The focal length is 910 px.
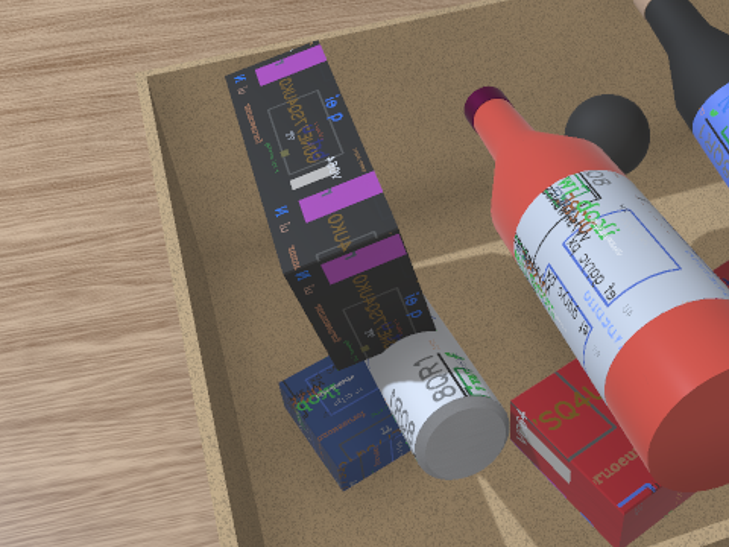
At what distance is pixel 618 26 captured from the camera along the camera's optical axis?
2.159 feet

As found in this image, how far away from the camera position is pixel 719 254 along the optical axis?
2.184 feet

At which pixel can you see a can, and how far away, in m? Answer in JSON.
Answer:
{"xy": [441, 403], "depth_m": 0.464}

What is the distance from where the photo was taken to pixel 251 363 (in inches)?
25.02

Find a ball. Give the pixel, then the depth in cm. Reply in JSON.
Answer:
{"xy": [612, 128], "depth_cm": 57.3}

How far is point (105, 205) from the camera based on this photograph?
76.4cm

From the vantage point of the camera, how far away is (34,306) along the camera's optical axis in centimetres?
69.4

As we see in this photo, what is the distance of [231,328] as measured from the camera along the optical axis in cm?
65.8

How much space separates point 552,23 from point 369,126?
0.150 m

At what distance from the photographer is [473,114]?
588 millimetres

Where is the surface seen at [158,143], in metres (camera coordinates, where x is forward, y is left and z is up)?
(0.540, 0.120, 0.076)

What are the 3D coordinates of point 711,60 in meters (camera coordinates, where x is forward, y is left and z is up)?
(0.530, -0.207, 0.128)

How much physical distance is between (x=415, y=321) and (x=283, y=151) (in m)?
0.119

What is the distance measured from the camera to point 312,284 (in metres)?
0.462
